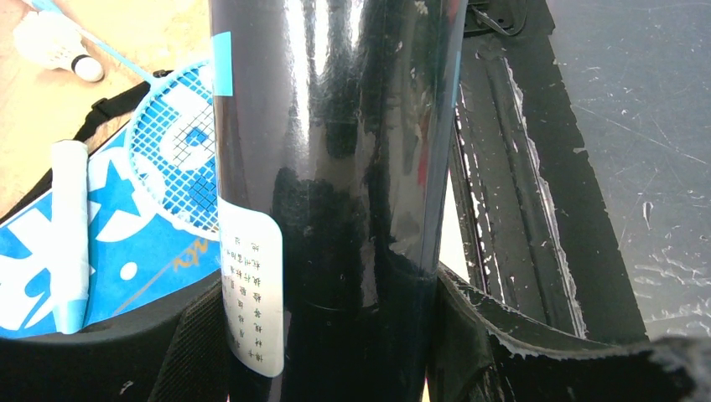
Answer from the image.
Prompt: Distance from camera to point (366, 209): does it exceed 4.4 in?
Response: nope

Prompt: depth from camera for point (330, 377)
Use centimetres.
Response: 8.7

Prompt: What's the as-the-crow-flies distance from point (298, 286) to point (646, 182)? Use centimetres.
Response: 35.4

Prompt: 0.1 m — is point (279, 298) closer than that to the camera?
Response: yep

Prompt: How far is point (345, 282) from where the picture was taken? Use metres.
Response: 0.081

